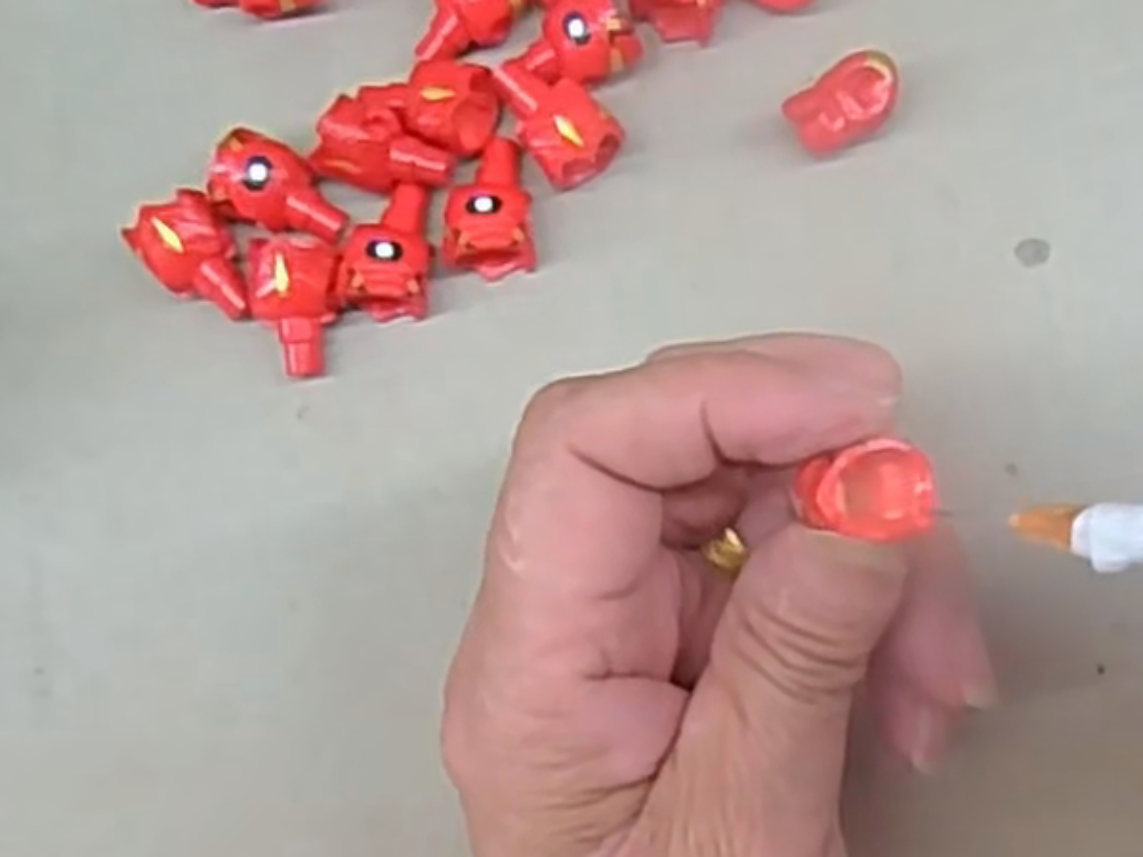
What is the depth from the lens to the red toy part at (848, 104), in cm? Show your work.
Edge pixels: (796, 141), (897, 66)
True size parallel to the image plane ≈ 2.3 cm
Apparent size = √((897 − 796)² + (141 − 66)²) = 126 px
Focal length ≈ 1380 px
Distance = focal length × true size / apparent size = 1380 × 2.3 / 126 = 25.2 cm
